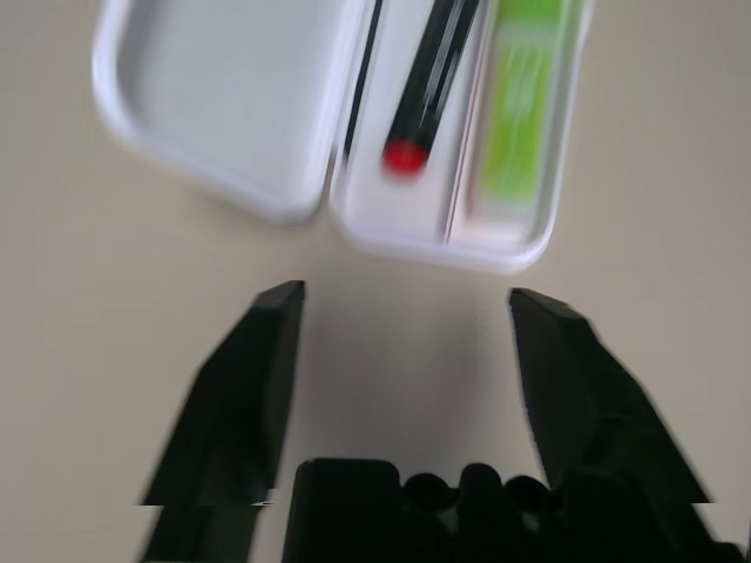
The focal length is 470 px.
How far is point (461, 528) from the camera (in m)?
0.06
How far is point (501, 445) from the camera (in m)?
0.17
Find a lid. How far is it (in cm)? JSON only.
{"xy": [256, 59], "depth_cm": 16.0}
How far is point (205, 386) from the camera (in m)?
0.08
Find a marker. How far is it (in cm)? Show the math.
Position in the image: (411, 140)
Endpoints: (410, 77), (449, 90)
Size in pixels = √((449 - 410)² + (90 - 77)²) = 41 px
Physical size ≈ 1.7 cm
Distance from the camera = focal length · physical size / size in pixels = 470 · 1.7 / 41 = 19.5 cm
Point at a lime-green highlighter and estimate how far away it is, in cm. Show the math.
Position in the image: (528, 32)
Endpoints: (486, 102), (551, 112)
Size in pixels = √((551 - 486)² + (112 - 102)²) = 66 px
Physical size ≈ 2.6 cm
Distance from the camera = focal length · physical size / size in pixels = 470 · 2.6 / 66 = 18.5 cm
